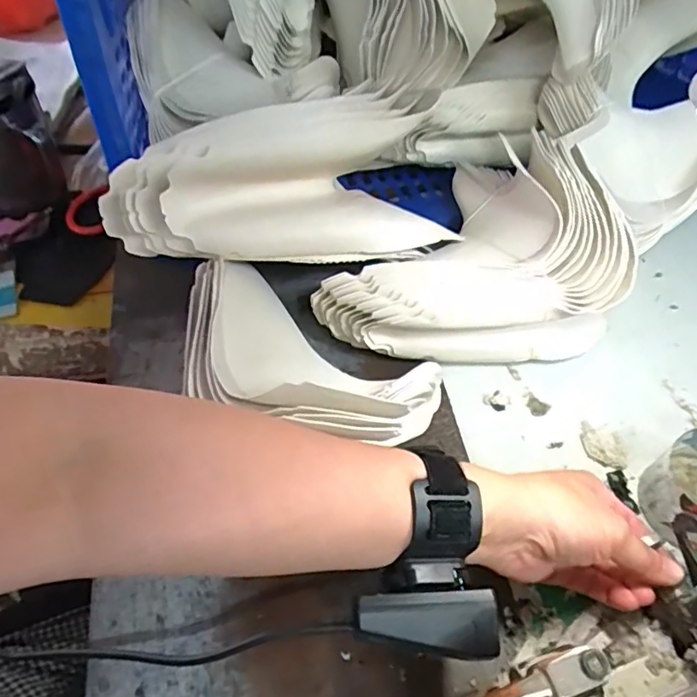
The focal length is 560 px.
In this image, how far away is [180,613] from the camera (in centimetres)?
34.2

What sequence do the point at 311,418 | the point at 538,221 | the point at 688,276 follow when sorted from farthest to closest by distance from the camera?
the point at 688,276 → the point at 538,221 → the point at 311,418

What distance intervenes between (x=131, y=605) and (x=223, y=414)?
0.17 meters

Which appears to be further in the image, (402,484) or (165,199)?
(165,199)

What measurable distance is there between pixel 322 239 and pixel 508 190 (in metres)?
0.16

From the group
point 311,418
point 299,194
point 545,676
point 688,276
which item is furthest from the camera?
point 688,276

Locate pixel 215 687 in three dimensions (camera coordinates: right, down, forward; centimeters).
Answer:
(-7.5, 19.2, 32.0)

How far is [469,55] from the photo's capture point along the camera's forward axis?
18.33 inches

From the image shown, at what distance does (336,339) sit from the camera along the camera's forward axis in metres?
0.45

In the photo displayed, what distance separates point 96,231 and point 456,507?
50.4cm

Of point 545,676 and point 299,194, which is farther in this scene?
point 299,194

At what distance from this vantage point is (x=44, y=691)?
335 mm

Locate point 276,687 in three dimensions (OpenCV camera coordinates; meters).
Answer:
(-0.041, 0.190, 0.317)

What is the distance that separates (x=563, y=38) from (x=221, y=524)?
435 millimetres

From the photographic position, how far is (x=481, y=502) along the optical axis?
0.929 ft

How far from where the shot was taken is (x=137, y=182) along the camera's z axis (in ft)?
1.29

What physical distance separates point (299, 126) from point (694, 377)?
363 millimetres

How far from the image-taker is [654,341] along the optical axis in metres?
0.47

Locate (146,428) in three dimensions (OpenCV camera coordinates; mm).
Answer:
(-85, 33, 236)

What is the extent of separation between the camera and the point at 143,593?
1.142 ft

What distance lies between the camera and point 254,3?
17.19 inches

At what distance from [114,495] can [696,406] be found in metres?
0.42

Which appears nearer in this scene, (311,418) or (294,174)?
(311,418)
